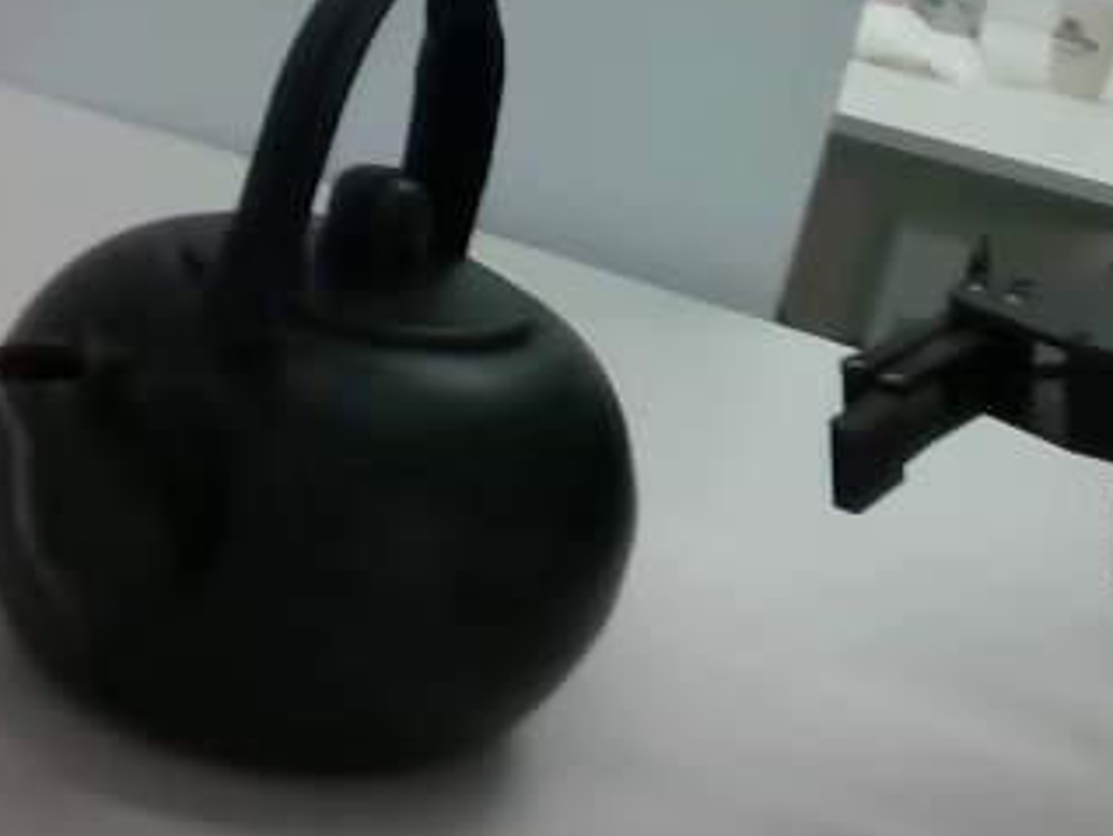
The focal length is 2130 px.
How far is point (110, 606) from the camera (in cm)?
37.2
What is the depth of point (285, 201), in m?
0.38
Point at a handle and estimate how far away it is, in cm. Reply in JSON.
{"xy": [460, 68], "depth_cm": 45.3}
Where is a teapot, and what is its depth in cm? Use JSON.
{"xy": [302, 470], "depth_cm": 37.5}
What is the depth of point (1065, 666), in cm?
55.9
